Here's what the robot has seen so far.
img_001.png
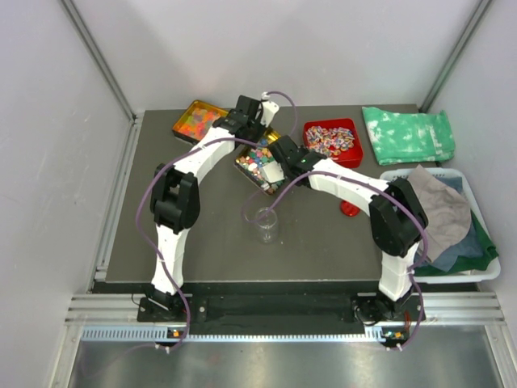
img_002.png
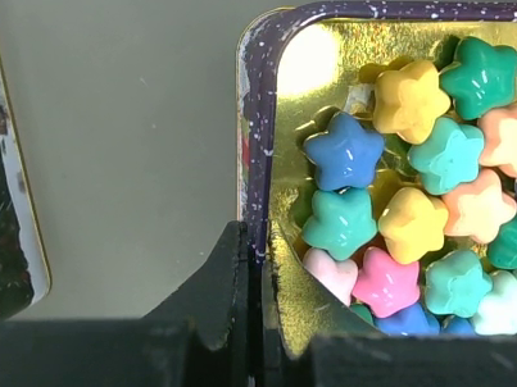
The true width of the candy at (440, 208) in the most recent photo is 2.1 cm.
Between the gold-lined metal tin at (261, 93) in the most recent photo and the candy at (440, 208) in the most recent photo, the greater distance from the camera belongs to the candy.
